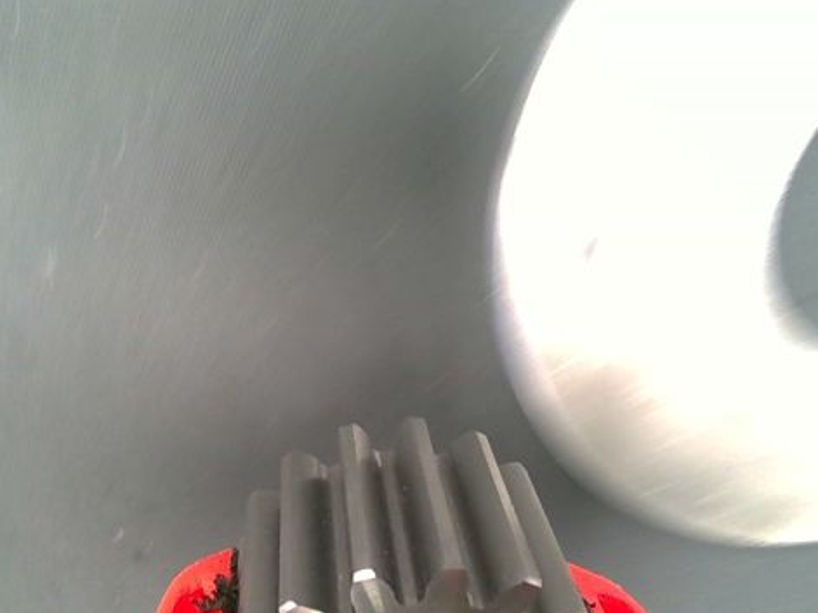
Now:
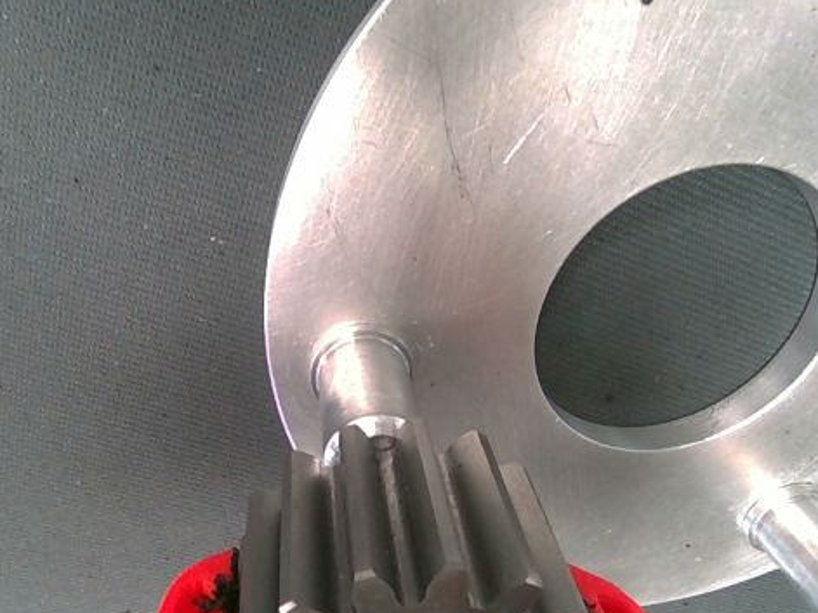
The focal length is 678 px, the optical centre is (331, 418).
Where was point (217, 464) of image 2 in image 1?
[403, 320]
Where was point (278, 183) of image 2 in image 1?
[541, 26]
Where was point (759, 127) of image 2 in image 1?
out of view
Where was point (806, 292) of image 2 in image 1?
out of view
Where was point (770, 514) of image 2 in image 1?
out of view
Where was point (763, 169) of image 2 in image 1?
out of view
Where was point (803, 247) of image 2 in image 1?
out of view
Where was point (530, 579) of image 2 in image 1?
on the gripper
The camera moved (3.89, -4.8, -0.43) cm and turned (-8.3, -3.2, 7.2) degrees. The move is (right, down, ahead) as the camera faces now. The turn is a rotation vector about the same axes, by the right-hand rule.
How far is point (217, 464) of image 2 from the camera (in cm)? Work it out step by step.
Same point in image 1: (403, 320)
Lens distortion: small
Corrected for the turn = (403, 320) rotated by (8.3, 3.2, -7.2) degrees = (425, 205)
Shift in y = 205 - 464 = -259 px
Pixels from centre = 205 - 418 = -213 px
Depth = (focal length * move down - pixels from centre * move ahead) / shift = (678 * (-4.8) - (-213) * (-0.43)) / (-259) = (-3254.4 - 91.59) / (-259) = -3345.99 / (-259) = 12.9 cm
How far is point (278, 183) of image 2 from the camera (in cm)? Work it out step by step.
Same point in image 1: (541, 26)
Lens distortion: small
Corrected for the turn = (541, 26) rotated by (8.3, 3.2, -7.2) degrees = (544, -157)
Shift in y = -157 - 183 = -340 px
Pixels from centre = -157 - 418 = -575 px
Depth = (focal length * move down - pixels from centre * move ahead) / shift = (678 * (-4.8) - (-575) * (-0.43)) / (-340) = (-3254.4 - 247.25) / (-340) = -3501.65 / (-340) = 10.3 cm
